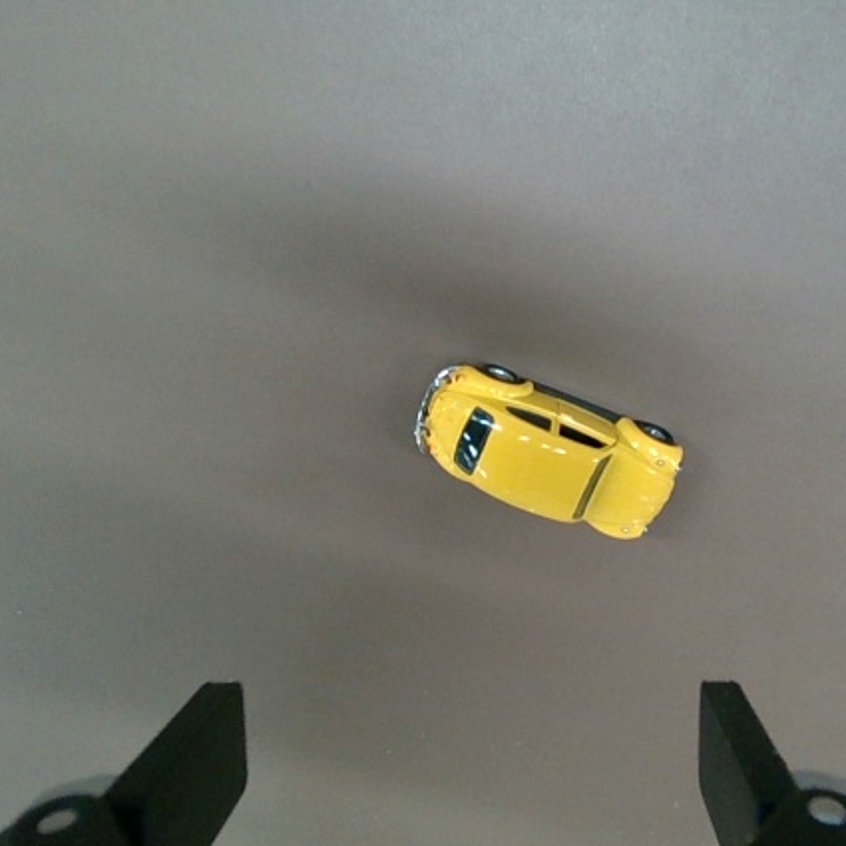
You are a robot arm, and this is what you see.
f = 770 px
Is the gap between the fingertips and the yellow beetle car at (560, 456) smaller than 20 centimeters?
yep

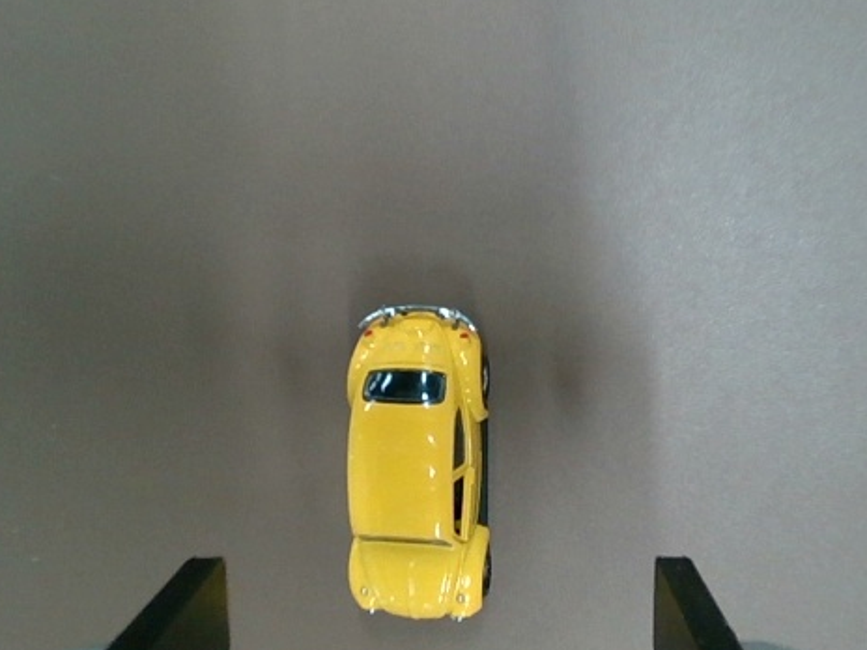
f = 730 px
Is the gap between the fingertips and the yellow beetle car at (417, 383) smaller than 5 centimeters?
nope

